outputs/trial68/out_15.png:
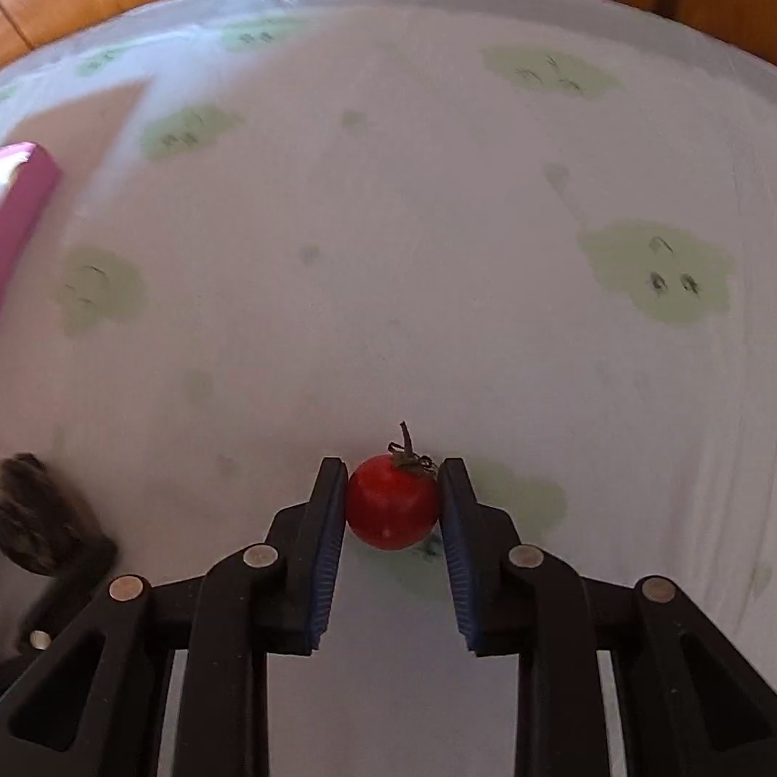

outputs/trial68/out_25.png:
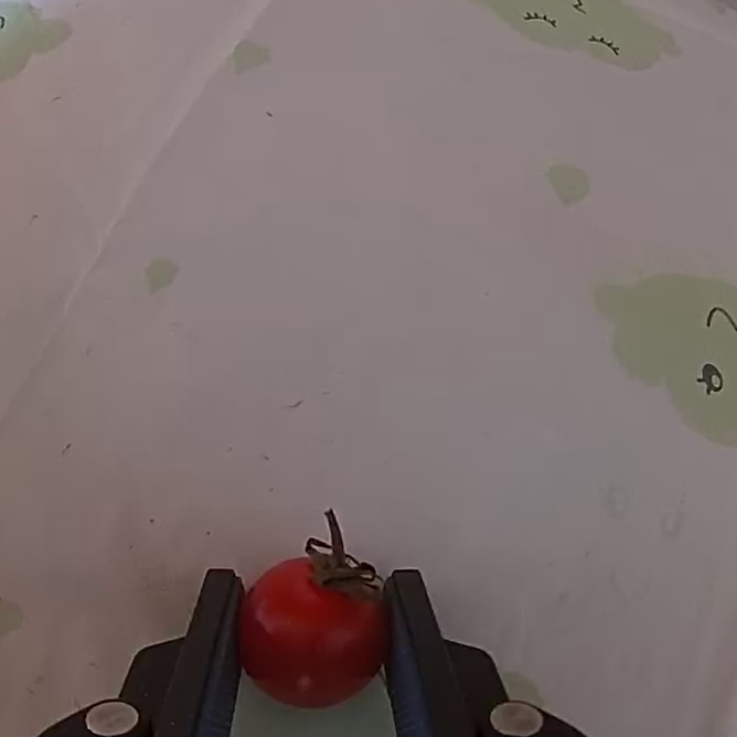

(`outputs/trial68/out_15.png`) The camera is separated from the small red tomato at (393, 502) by 10.4 cm.
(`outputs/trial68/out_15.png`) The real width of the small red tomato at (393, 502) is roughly 2.8 cm.
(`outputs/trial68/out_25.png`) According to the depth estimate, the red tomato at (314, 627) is 10.5 cm from the camera.
